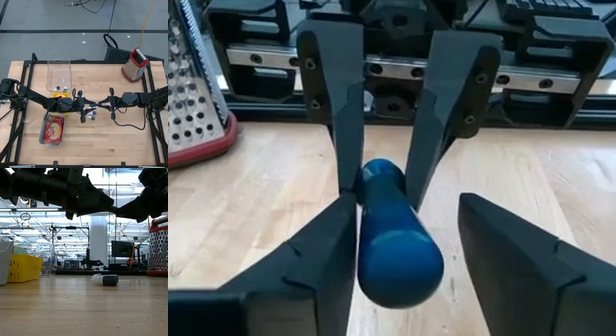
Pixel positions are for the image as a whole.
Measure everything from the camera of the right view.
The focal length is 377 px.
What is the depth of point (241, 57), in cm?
18.8
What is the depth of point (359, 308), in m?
0.272
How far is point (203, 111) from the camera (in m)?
0.432
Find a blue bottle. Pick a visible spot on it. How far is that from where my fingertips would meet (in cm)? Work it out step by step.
Where the fingertips would meet: pixel (406, 206), depth ≈ 11.0 cm
Blue bottle: pixel (396, 248), depth ≈ 8.1 cm
Ahead = object depth - fingertip depth = 8.1 - 11.0 = -2.9 cm
Right of the fingertips ≈ -0.5 cm
Down from the fingertips ≈ 0.4 cm
Distance = sqrt(ahead^2 + right^2 + down^2) = sqrt((-2.9)^2 + (-0.5)^2 + 0.4^2) = 3.0 cm
